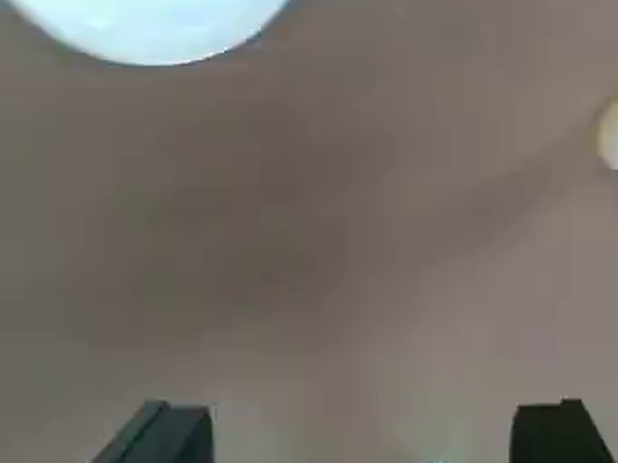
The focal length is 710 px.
The spot at pixel <35, 329>: more than 100 cm from the lens or not?
(A) No
(B) Yes
Answer: (A)
What's the difference between how far the spot at pixel <556, 265> is and how far the spot at pixel <24, 102> is from the camera?
(A) 3.5 cm
(B) 9.1 cm
(C) 14.7 cm
(D) 5.6 cm
Answer: (C)
Out of the spot at pixel <352, 166> and the spot at pixel <560, 270>, which is closer in?
(A) the spot at pixel <560, 270>
(B) the spot at pixel <352, 166>
Answer: (B)
How far into the scene is the spot at pixel <376, 241>, counting from the camera?
(A) 26.2 cm
(B) 55.3 cm
Answer: (B)
Measure the spot at pixel <35, 329> to the spot at pixel <376, 241>, straight line.
(A) 55.9 cm
(B) 25.0 cm
(C) 37.4 cm
(D) 16.7 cm
Answer: (B)
Report the depth value at the spot at pixel <545, 31>.
(A) 50.2 cm
(B) 94.0 cm
Answer: (A)
